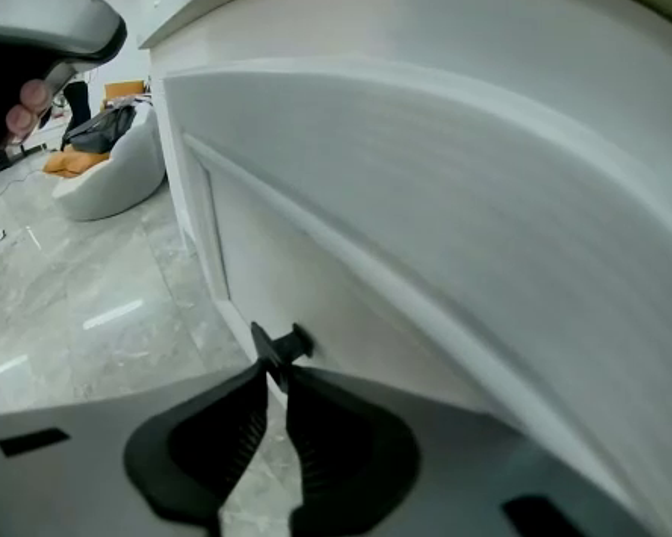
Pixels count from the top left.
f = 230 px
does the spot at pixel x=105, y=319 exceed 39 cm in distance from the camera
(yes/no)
yes
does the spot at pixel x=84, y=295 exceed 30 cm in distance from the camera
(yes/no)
yes
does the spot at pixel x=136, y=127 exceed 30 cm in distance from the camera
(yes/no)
yes
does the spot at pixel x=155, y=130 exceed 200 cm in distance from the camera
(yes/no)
no
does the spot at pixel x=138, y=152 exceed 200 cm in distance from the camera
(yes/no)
no
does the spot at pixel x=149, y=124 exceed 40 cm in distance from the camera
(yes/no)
yes
